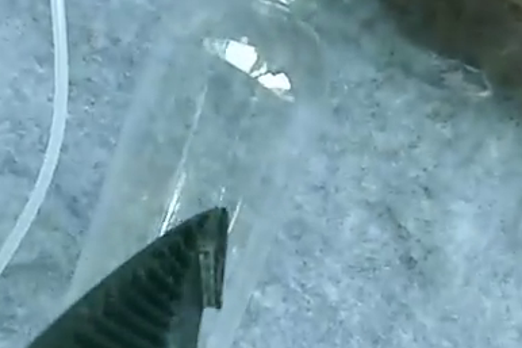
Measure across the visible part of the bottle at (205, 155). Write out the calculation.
Actual size: about 4.2 cm
Edge pixels: (123, 128), (274, 179)
Size in pixels = sqrt((274 - 123)^2 + (179 - 128)^2) = 159 px
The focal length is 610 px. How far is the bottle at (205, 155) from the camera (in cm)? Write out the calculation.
Distance = focal length * actual size / size in pixels = 610 * 4.2 / 159 = 16.1 cm
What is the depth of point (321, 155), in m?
0.160
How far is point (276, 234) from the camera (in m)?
0.165
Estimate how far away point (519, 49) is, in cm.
15.1
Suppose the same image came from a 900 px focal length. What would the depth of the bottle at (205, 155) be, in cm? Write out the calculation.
Distance = focal length * actual size / size in pixels = 900 * 4.2 / 159 = 23.8 cm
